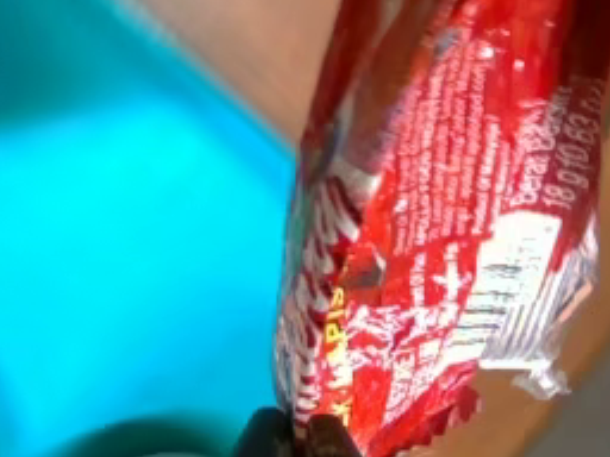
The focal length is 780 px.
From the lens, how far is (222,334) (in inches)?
11.97

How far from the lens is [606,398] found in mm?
415

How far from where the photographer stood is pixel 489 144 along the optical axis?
106 millimetres

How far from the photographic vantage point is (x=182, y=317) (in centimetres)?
29.3

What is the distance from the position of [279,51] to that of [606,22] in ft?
0.587

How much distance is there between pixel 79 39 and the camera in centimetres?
24.0

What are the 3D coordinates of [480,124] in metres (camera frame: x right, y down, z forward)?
(0.024, -0.014, 0.104)

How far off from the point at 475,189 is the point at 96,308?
196 mm

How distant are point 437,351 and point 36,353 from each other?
194 millimetres

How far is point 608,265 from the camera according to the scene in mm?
405

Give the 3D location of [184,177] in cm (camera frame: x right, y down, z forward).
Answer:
(-4.2, -1.8, 27.3)

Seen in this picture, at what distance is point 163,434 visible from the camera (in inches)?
12.08

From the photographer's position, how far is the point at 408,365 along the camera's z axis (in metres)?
0.111

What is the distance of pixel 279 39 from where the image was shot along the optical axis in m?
0.274

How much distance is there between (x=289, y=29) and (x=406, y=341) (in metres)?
0.188

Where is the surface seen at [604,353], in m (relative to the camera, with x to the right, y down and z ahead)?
(0.163, 0.067, 0.427)
